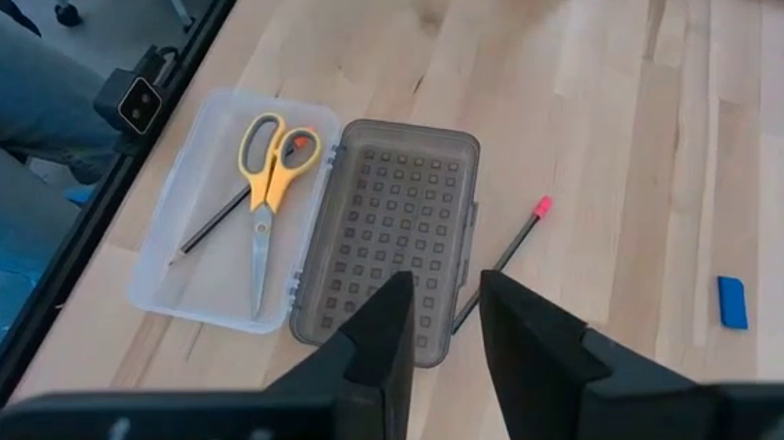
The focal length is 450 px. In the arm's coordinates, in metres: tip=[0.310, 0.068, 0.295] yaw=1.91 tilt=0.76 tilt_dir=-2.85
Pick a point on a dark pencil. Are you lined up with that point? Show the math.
Dark pencil: pixel (542, 207)
Spot straight below the gripper: (399, 373)
Error right in the picture: about 0.142 m
Error up in the picture: about 0.158 m
Picture right, in the arm's axes = (cos(yaw), sin(yaw)) = (cos(1.91), sin(1.91)) = (-0.333, 0.943)
Picture up, in the arm's axes = (-sin(yaw), cos(yaw)) = (-0.943, -0.333)
Move = error right * picture right + error up * picture up = 0.142 * (-0.333, 0.943) + 0.158 * (-0.943, -0.333) = (-0.196, 0.081) m
Goal = tip + move = (0.310, 0.068) + (-0.196, 0.081) = (0.114, 0.149) m
Length of the move = sqrt((-0.196)^2 + 0.081^2) = 0.212 m
Lined up (within 0.02 m)? 0.212 >= 0.02, so no
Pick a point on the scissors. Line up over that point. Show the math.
Scissors: pixel (271, 179)
Spot straight below the gripper: (399, 373)
Error right in the picture: about -0.125 m
Error up in the picture: about 0.175 m
Picture right, in the arm's axes = (cos(yaw), sin(yaw)) = (cos(1.91), sin(1.91)) = (-0.333, 0.943)
Picture up, in the arm's axes = (-sin(yaw), cos(yaw)) = (-0.943, -0.333)
Move = error right * picture right + error up * picture up = -0.125 * (-0.333, 0.943) + 0.175 * (-0.943, -0.333) = (-0.123, -0.176) m
Goal = tip + move = (0.310, 0.068) + (-0.123, -0.176) = (0.187, -0.108) m
Length of the move = sqrt((-0.123)^2 + (-0.176)^2) = 0.215 m
Already lined up (within 0.02 m)? 0.215 >= 0.02, so no
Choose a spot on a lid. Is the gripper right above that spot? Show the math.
Lid: pixel (398, 211)
Spot straight below the gripper: (399, 373)
Error right in the picture: about -0.003 m
Error up in the picture: about 0.147 m
Picture right, in the arm's axes = (cos(yaw), sin(yaw)) = (cos(1.91), sin(1.91)) = (-0.333, 0.943)
Picture up, in the arm's axes = (-sin(yaw), cos(yaw)) = (-0.943, -0.333)
Move = error right * picture right + error up * picture up = -0.003 * (-0.333, 0.943) + 0.147 * (-0.943, -0.333) = (-0.138, -0.052) m
Goal = tip + move = (0.310, 0.068) + (-0.138, -0.052) = (0.172, 0.016) m
Length of the move = sqrt((-0.138)^2 + (-0.052)^2) = 0.147 m
Lined up (within 0.02 m)? 0.147 >= 0.02, so no
